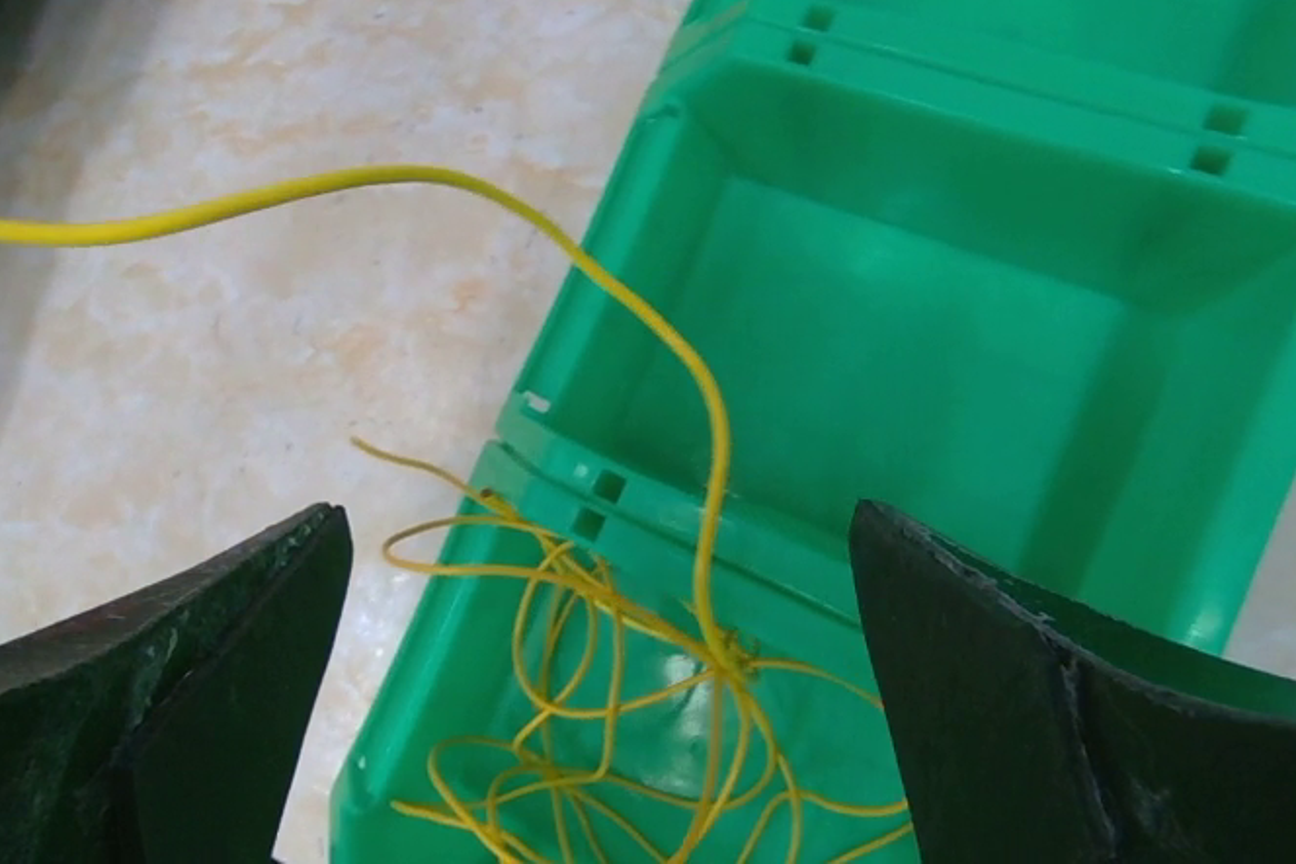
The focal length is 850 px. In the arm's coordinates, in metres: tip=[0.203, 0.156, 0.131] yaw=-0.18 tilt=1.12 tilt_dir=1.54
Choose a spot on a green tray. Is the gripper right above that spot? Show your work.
Green tray: at (1250, 34)
Spot straight below the gripper: (658, 534)
Gap right in the image ≈ 0.159 m
Gap up in the image ≈ 0.143 m
Image right, in the arm's axes = (cos(yaw), sin(yaw)) = (cos(-0.18), sin(-0.18)) = (0.984, -0.179)
Image up, in the arm's axes = (-sin(yaw), cos(yaw)) = (0.179, 0.984)
Move = gap right * image right + gap up * image up = 0.159 * (0.984, -0.179) + 0.143 * (0.179, 0.984) = (0.182, 0.112) m
New position = tip + move = (0.203, 0.156) + (0.182, 0.112) = (0.385, 0.268) m
Distance to move = sqrt(0.182^2 + 0.112^2) = 0.214 m
Lined up (within 0.02 m)? 0.214 >= 0.02, so no
